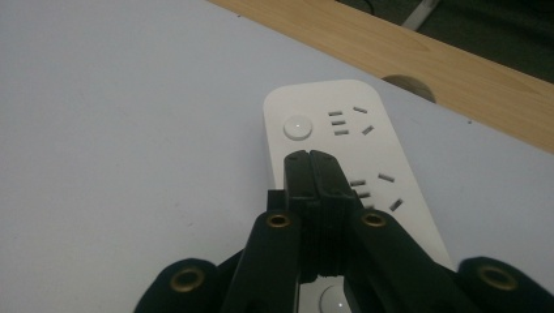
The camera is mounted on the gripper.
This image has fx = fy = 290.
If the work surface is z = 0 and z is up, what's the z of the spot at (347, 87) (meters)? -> 0.028 m
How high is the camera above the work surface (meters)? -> 0.151 m
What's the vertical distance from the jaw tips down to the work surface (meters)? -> 0.050 m
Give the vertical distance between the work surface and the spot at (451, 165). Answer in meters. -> 0.000 m
